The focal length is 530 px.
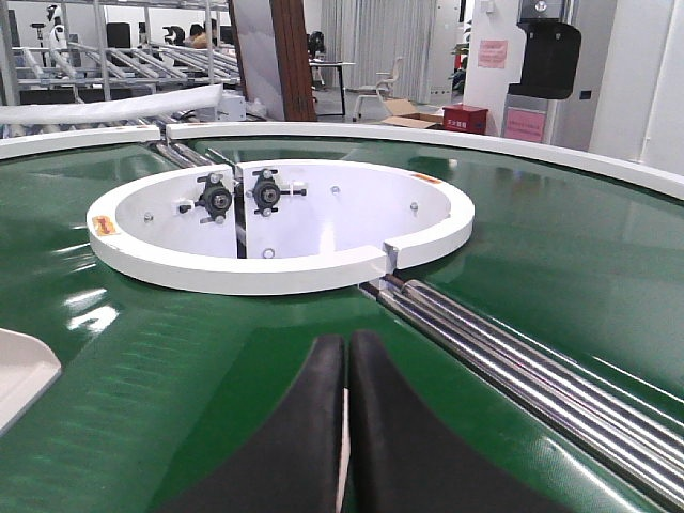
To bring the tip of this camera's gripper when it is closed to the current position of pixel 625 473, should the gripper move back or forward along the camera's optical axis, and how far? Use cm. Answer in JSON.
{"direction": "forward", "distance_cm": 28.2}

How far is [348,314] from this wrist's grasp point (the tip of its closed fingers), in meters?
0.500

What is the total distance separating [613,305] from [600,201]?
1.580 ft

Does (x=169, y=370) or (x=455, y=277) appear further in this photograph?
(x=455, y=277)

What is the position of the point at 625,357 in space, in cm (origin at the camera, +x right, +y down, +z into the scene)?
(29.2, 12.2, 55.2)

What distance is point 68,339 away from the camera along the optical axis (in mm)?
556

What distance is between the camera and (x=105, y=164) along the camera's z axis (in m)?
1.261

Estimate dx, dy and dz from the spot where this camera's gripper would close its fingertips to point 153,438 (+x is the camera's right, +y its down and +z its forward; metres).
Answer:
(-0.152, 0.130, 0.306)

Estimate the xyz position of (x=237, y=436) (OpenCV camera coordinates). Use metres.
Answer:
(-0.085, 0.160, 0.430)

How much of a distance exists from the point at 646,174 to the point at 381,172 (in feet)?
1.944

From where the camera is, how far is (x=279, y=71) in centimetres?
202.4

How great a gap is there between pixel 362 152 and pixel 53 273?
3.119 ft

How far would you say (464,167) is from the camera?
4.370ft

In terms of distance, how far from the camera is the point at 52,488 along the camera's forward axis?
37.8cm

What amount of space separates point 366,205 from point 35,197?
0.644 metres

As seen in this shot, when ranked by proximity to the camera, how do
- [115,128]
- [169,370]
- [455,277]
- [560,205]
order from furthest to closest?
1. [115,128]
2. [560,205]
3. [455,277]
4. [169,370]

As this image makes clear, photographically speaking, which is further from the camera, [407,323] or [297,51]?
[297,51]

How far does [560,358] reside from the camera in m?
0.547

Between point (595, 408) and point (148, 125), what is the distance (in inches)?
54.23

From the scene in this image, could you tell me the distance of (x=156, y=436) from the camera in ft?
1.407

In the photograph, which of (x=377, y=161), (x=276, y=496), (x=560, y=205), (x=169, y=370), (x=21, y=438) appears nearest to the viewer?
(x=276, y=496)

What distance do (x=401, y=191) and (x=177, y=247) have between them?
0.459 metres

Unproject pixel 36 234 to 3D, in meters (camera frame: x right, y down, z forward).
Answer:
(-0.474, -0.008, 0.825)

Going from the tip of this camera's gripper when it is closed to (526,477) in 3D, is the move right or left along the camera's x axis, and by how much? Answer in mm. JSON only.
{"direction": "right", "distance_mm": 137}

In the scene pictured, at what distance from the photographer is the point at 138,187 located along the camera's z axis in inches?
36.95

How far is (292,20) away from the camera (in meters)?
1.959

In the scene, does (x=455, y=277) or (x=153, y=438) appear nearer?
(x=153, y=438)
